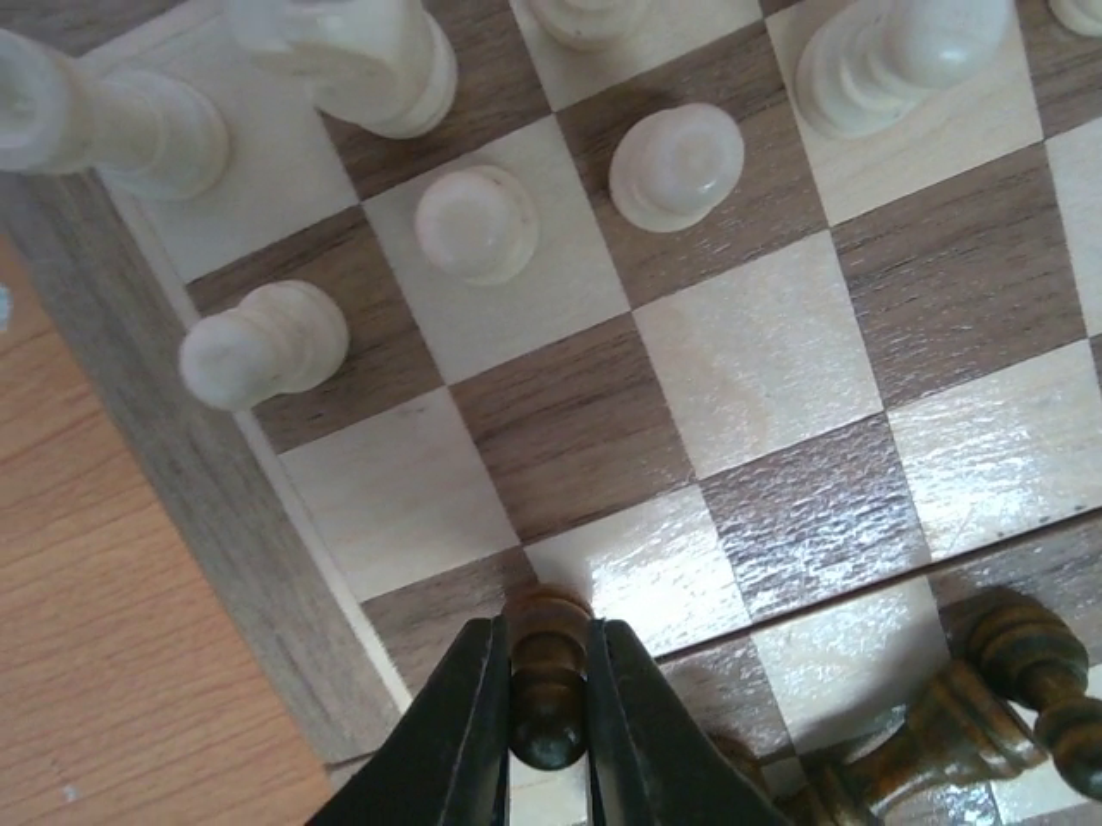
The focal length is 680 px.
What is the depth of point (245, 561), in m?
0.12
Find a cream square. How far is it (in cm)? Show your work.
Location: (760, 357)
Opposite edges: (666, 393), (854, 320)
Span in the image = √((854 - 666)² + (393 - 320)²) = 202 px
True span ≈ 3.0 cm
Depth = focal length · true span / span in the image = 680 · 3.0 / 202 = 10.1 cm
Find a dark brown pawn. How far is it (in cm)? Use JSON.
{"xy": [1023, 649], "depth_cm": 10.5}
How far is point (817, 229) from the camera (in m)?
0.10
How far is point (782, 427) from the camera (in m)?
0.10
